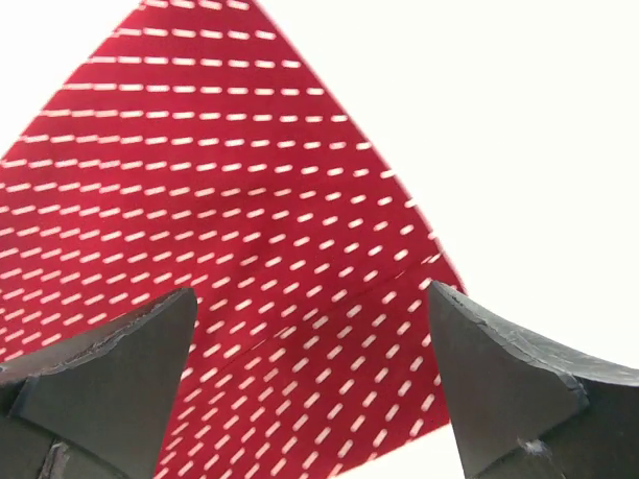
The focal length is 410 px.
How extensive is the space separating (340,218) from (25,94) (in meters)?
0.197

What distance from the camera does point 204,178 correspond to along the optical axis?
0.193m

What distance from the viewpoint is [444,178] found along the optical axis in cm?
19.4

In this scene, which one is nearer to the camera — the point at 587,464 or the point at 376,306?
the point at 587,464

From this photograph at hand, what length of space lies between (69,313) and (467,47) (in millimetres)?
229

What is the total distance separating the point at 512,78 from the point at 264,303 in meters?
0.156

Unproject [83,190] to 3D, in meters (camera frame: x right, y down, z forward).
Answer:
(-0.112, -0.023, 0.195)

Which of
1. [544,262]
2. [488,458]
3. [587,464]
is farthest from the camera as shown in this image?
[544,262]

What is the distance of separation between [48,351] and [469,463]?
0.105 meters

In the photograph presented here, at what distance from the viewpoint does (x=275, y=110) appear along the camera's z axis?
0.188 m

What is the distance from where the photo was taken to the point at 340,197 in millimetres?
195

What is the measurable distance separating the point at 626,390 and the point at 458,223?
0.150m

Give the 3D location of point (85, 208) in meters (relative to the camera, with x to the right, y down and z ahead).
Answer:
(-0.112, -0.015, 0.196)

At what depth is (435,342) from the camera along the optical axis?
5.43 inches

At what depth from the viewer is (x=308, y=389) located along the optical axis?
20.5 centimetres

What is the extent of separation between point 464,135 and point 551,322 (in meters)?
0.097

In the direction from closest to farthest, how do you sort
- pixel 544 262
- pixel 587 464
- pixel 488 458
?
pixel 587 464 → pixel 488 458 → pixel 544 262

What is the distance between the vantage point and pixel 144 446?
107mm

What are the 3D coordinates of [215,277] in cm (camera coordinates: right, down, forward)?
(-5.0, 1.8, 20.1)

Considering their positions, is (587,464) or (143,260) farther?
(143,260)

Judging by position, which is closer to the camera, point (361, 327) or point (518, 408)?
point (518, 408)

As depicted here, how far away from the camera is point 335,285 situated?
0.657 ft

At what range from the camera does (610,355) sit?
0.185 metres
